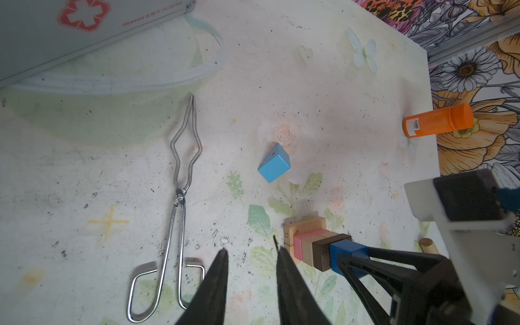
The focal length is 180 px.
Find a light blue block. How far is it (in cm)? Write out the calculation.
Position in the image: (275, 165)
Opposite edges: (267, 156), (283, 173)
Span in pixels = √((283 − 267)² + (173 − 156)²) = 23 px
True span ≈ 3.3 cm
Distance = focal length × true span / span in pixels = 180 × 3.3 / 23 = 25.8 cm
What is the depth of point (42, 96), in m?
0.17
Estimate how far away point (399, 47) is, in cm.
50.4
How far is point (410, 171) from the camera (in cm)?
46.4
